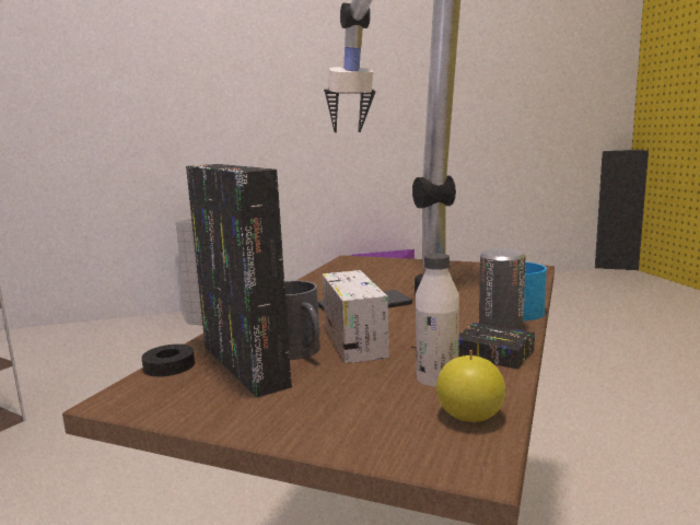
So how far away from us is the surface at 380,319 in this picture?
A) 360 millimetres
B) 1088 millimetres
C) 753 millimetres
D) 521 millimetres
C) 753 millimetres
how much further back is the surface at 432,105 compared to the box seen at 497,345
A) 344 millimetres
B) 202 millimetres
B) 202 millimetres
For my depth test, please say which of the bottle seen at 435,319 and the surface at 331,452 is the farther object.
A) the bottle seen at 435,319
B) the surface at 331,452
A) the bottle seen at 435,319
